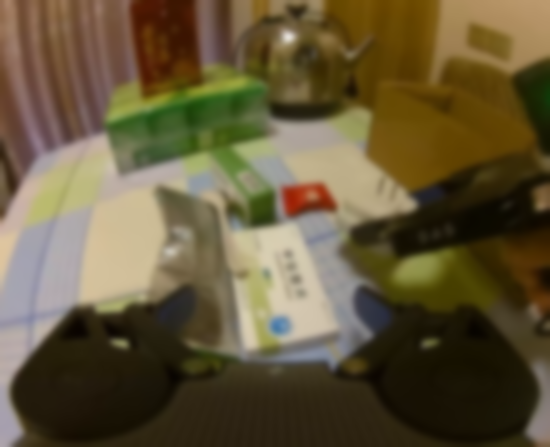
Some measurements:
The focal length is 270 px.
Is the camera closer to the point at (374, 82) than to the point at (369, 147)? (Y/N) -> N.
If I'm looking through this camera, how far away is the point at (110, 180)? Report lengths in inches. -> About 13.3 inches.
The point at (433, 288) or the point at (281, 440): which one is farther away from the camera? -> The point at (433, 288).
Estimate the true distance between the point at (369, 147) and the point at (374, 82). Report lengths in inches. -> About 14.7 inches.
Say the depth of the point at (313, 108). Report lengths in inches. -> About 18.5 inches.
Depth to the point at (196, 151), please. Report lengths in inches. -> About 15.6 inches.
